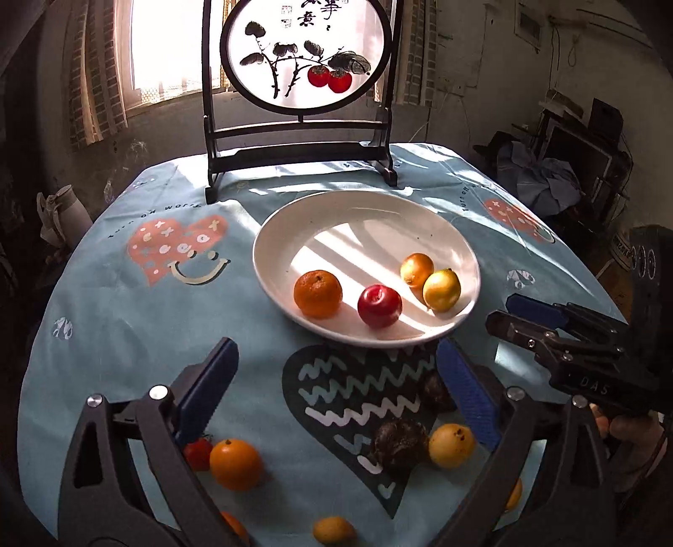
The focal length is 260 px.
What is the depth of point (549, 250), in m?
0.347
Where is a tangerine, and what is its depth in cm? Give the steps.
Location: (316, 293)
Edges: (293, 294), (342, 294)
Span in the image = 342 - 293 = 49 px
True span ≈ 4.3 cm
Distance from the camera = focal length * true span / span in the image = 260 * 4.3 / 49 = 22.8 cm
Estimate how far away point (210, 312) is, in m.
0.238
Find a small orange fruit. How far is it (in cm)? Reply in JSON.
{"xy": [417, 269], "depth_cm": 25.7}
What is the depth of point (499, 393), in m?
0.067
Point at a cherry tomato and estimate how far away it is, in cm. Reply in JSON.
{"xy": [198, 452], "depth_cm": 12.5}
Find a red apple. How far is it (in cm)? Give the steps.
Location: (380, 305)
Edges: (363, 290), (395, 322)
Span in the image = sqrt((395 - 363)^2 + (322 - 290)^2) = 45 px
True span ≈ 3.8 cm
Distance from the camera = focal length * true span / span in the image = 260 * 3.8 / 45 = 22.0 cm
